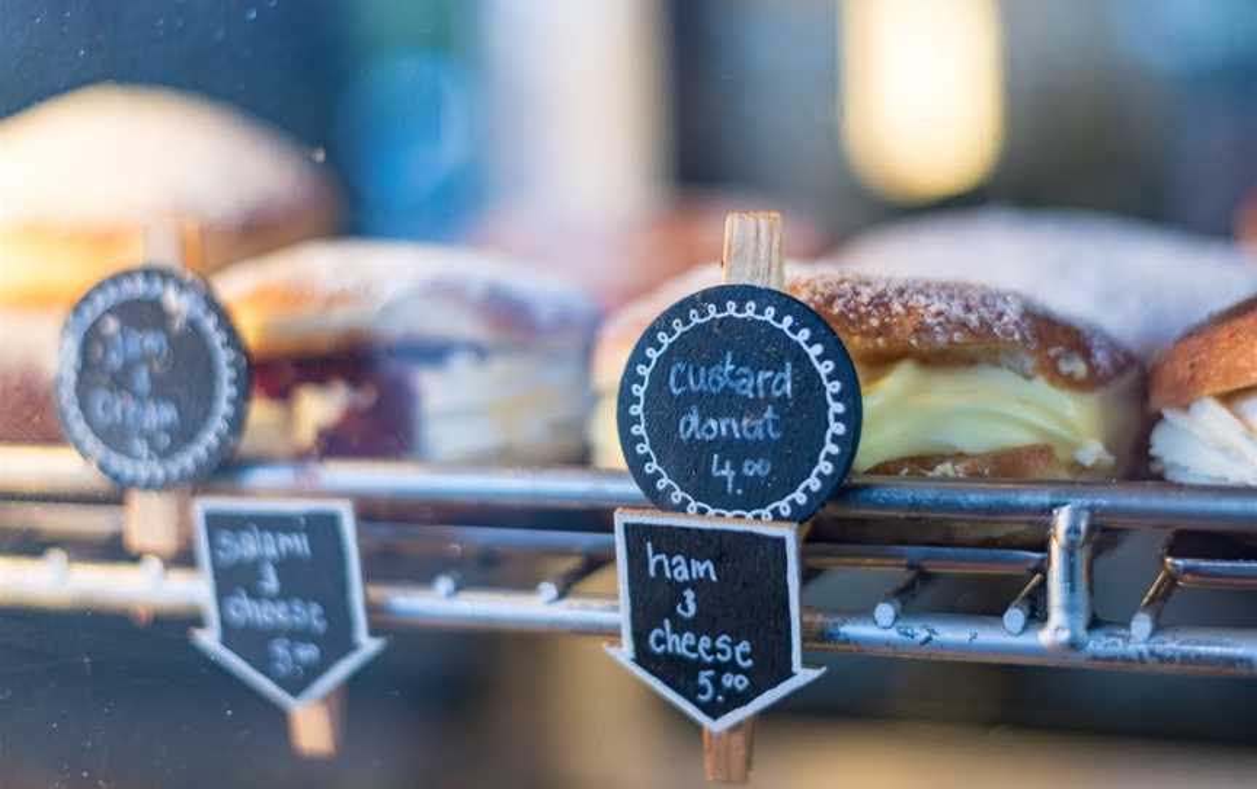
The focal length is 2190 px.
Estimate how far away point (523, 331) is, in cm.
48.6
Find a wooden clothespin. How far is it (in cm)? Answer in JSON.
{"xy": [172, 504], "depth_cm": 42.7}
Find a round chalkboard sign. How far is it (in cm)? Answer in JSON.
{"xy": [741, 405], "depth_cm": 37.1}
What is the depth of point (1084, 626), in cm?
36.3
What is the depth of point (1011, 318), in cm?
41.5
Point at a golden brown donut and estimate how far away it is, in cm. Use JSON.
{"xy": [939, 377], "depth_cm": 41.5}
